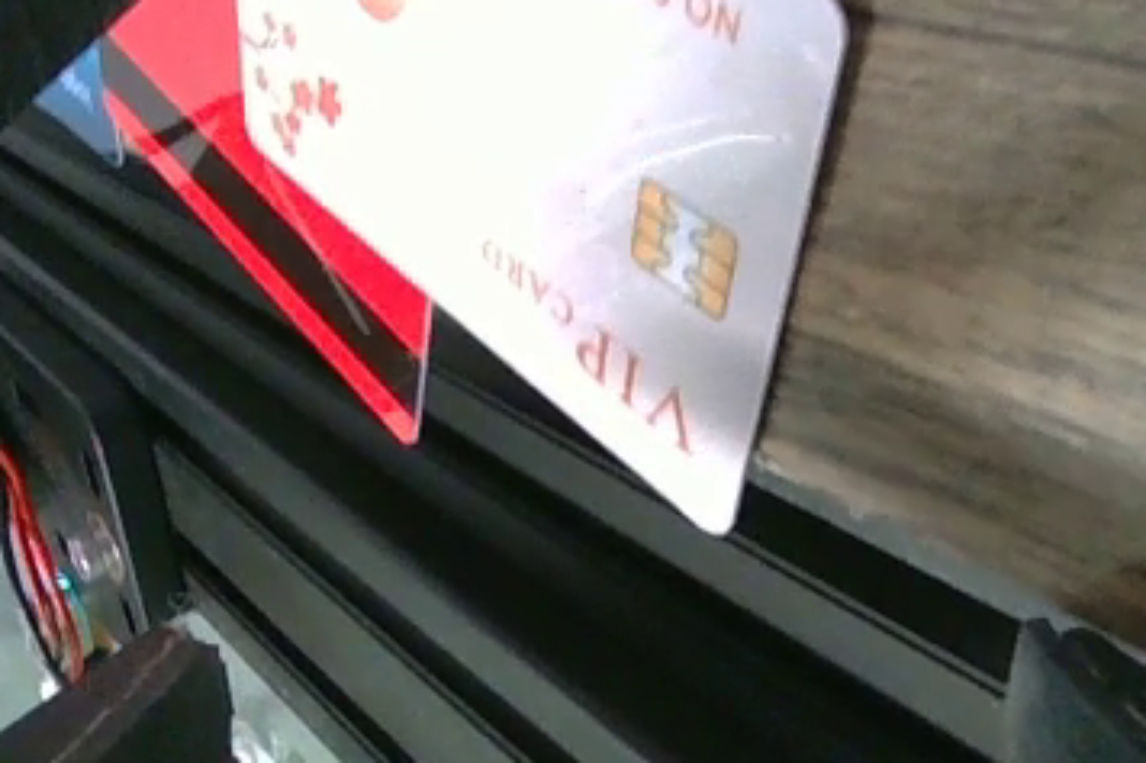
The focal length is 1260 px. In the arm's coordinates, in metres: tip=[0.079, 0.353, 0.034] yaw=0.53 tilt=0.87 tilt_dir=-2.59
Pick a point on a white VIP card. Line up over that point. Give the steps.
White VIP card: at (558, 98)
Spot straight below the gripper: (858, 558)
Error right in the image ~ -0.032 m
Error up in the image ~ 0.036 m
Image right, in the arm's axes = (cos(yaw), sin(yaw)) = (cos(0.53), sin(0.53)) = (0.863, 0.506)
Image up, in the arm's axes = (-sin(yaw), cos(yaw)) = (-0.506, 0.863)
Move = error right * image right + error up * image up = -0.032 * (0.863, 0.506) + 0.036 * (-0.506, 0.863) = (-0.046, 0.015) m
Goal = tip + move = (0.079, 0.353) + (-0.046, 0.015) = (0.033, 0.368) m
Distance to move = sqrt((-0.046)**2 + 0.015**2) = 0.048 m
Already lined up (within 0.02 m)? 0.048 >= 0.02, so no
